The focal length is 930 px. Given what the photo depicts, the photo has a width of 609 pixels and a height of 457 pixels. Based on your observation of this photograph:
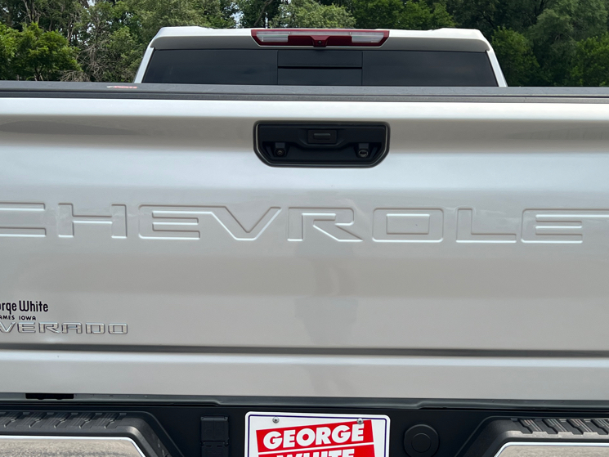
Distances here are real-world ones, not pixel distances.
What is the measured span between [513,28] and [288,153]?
67.9m

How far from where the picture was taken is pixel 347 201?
95.3 inches

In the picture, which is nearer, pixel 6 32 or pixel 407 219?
pixel 407 219

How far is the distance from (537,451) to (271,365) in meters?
0.72

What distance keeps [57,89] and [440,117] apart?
0.99 m

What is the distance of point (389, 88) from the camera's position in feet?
8.06

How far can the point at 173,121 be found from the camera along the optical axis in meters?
2.43

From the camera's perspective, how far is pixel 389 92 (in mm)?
2469

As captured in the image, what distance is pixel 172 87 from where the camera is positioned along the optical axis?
2487 mm

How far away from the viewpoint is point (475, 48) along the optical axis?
14.9 ft

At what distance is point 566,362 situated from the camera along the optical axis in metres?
2.43

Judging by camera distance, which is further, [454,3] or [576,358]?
[454,3]

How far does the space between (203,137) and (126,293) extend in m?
0.45

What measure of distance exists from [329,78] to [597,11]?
60.4 m

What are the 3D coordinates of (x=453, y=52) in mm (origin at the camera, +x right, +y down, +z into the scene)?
(713, -835, 4533)

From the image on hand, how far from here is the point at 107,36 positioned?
47.8 m

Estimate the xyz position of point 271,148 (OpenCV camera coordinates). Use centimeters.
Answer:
(-8, -21, 246)

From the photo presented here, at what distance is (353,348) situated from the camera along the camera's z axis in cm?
245

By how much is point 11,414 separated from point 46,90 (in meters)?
0.86

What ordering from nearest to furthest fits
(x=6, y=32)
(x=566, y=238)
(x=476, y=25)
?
(x=566, y=238)
(x=6, y=32)
(x=476, y=25)

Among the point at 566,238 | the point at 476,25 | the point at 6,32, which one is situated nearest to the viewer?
the point at 566,238

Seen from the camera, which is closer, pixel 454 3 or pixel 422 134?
pixel 422 134

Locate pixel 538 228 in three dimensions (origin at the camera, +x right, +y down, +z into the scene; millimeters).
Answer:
(603, 1, 2401)
